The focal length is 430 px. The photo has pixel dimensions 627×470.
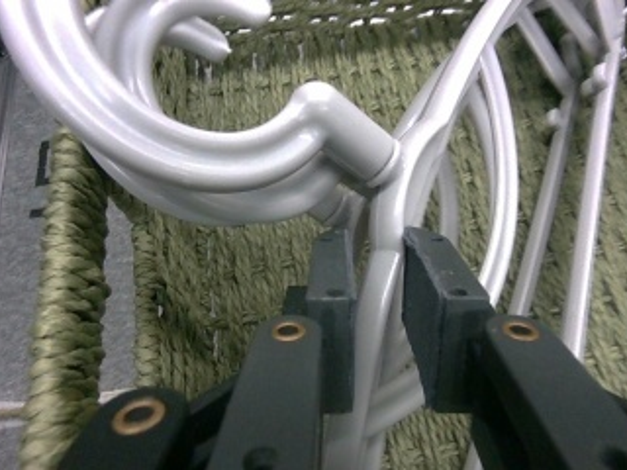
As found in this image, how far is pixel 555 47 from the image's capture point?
8.82 inches

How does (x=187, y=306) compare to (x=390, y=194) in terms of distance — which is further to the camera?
(x=187, y=306)

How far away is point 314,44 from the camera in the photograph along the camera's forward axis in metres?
0.243

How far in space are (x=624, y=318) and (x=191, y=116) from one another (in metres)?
0.234

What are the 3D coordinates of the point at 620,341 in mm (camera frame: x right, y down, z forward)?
(133, 47, 175)

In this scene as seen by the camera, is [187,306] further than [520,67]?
No

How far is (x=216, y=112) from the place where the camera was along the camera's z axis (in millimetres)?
234

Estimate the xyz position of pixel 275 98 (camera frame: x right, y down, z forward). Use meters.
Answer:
(-0.021, -0.074, 0.234)

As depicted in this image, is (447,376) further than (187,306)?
No

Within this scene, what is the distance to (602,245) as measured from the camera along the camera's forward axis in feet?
0.627

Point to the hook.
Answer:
(173, 147)

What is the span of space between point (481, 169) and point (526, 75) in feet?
0.227

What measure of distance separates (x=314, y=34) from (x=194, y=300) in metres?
0.160

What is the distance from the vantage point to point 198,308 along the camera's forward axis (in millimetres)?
190

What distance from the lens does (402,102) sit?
0.752 ft

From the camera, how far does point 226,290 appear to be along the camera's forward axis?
0.198m

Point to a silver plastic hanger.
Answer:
(373, 294)

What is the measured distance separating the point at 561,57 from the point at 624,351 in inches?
6.06

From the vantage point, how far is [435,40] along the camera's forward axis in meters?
0.243
